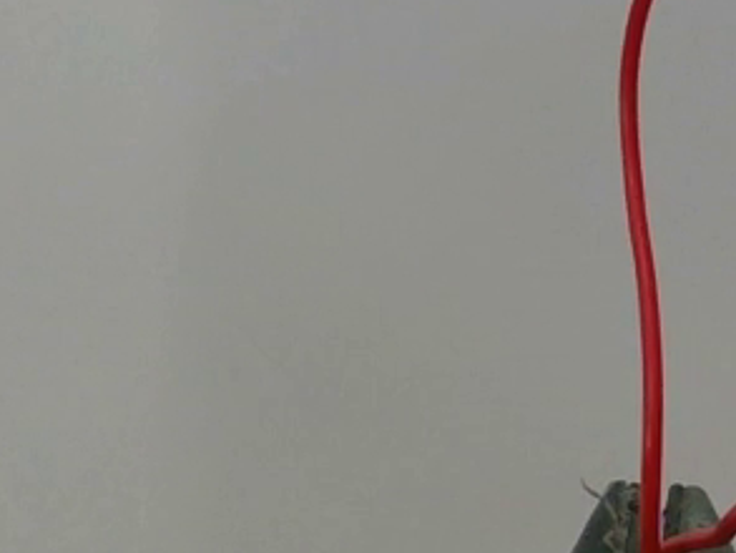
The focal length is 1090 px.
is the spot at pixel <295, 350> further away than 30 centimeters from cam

yes

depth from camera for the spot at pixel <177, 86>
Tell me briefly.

The camera is 47.4 centimeters from the spot at pixel <177, 86>.

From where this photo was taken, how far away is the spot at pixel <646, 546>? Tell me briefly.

11.1 centimeters from the camera.

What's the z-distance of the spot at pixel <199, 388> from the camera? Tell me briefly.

I'd say 47.0 centimeters.

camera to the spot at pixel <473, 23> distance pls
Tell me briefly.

Depth: 50.8 centimeters.

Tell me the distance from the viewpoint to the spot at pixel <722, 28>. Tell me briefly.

Approximately 54.2 centimeters.

